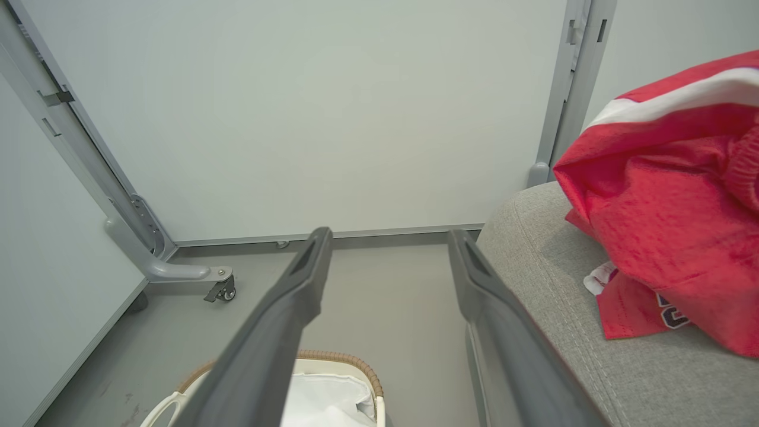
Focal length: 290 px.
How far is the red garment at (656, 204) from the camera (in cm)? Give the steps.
Real size ≈ 17.6 cm
Edges: (656, 82), (656, 331)
Apparent size = 331 - 82 = 249 px
Depth = focal length × real size / apparent size = 290 × 17.6 / 249 = 20.5 cm
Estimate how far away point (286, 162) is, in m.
0.66
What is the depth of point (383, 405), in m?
0.35
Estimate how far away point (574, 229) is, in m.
0.29
